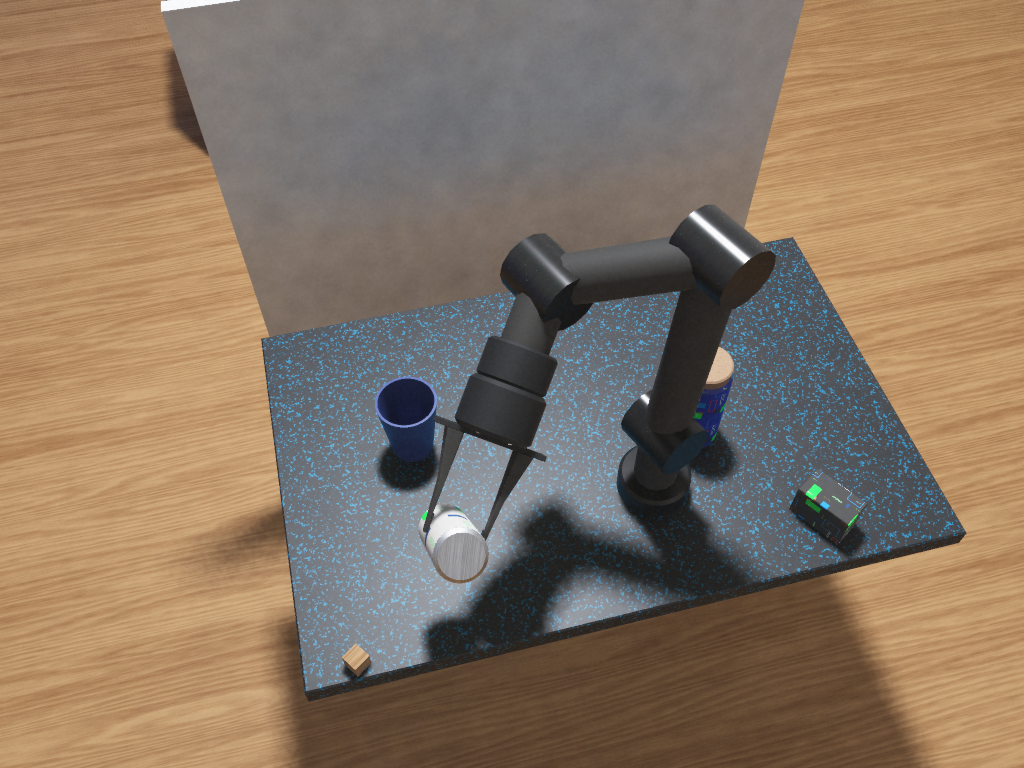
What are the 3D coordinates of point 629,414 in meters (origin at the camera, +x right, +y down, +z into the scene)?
(0.134, 0.035, 1.098)

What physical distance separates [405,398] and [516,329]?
31.2 cm

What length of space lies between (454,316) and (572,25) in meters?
0.42

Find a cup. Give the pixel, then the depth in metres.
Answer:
(408, 410), 1.232 metres

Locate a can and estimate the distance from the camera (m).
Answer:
(454, 544), 0.895 m

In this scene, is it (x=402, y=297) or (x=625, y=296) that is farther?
(x=402, y=297)

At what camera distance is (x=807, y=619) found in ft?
5.97

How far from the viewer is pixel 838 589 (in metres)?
1.85

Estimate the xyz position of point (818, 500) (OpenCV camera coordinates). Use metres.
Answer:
(0.362, 0.137, 1.138)

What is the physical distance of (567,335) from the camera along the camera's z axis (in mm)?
1352

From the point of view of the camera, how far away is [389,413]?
1213 millimetres

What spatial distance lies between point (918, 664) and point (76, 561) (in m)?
1.61

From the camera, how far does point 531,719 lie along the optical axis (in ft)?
5.62

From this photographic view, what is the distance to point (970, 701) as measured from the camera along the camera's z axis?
1.73 metres

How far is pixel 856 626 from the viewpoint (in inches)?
71.28

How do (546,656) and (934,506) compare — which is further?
(546,656)

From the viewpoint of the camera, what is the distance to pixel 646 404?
108.9cm

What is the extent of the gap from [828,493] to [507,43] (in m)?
0.69

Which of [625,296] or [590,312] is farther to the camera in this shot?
[590,312]
